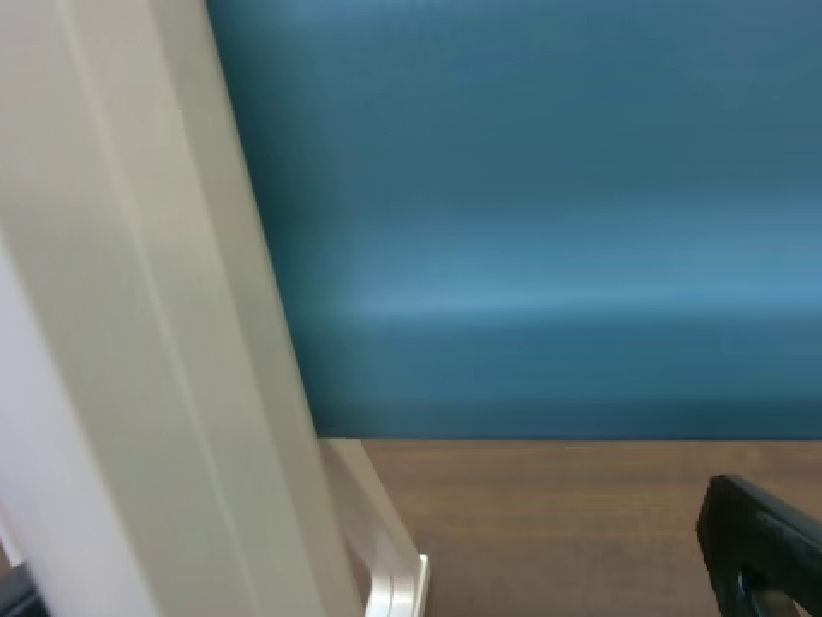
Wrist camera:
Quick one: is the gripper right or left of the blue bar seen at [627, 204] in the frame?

Left

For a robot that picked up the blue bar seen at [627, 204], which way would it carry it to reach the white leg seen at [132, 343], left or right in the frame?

Left

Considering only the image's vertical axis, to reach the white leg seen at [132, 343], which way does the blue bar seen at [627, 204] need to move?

Down

